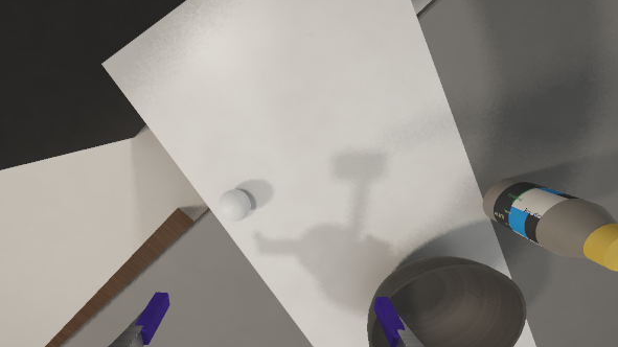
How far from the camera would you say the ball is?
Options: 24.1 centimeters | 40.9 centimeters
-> 24.1 centimeters
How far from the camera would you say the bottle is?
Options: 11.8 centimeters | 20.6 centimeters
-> 20.6 centimeters
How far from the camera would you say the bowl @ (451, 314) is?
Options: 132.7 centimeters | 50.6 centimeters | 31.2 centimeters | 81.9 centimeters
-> 31.2 centimeters
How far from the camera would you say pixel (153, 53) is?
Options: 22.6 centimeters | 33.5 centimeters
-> 22.6 centimeters
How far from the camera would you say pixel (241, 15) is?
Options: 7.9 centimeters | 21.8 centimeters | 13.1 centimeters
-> 21.8 centimeters
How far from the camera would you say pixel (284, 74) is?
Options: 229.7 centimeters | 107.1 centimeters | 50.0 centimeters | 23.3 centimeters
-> 23.3 centimeters
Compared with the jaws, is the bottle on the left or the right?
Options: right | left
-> right
